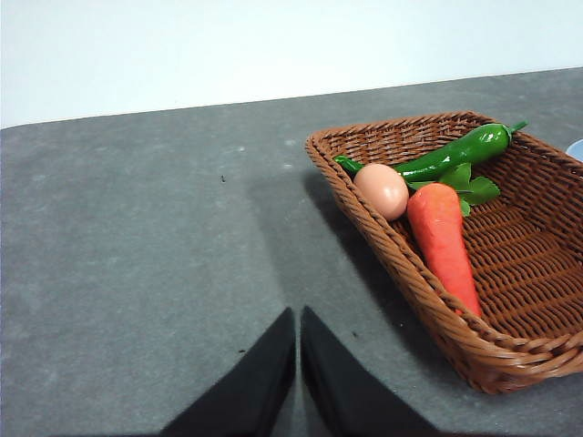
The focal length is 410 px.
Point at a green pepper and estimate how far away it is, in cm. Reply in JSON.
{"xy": [460, 153], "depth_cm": 38.6}
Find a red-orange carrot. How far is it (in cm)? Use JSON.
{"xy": [444, 239], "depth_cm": 28.5}
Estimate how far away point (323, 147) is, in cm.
39.6
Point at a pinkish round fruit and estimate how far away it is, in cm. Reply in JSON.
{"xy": [381, 189], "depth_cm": 34.1}
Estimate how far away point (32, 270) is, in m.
0.345
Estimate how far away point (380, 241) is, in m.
0.255
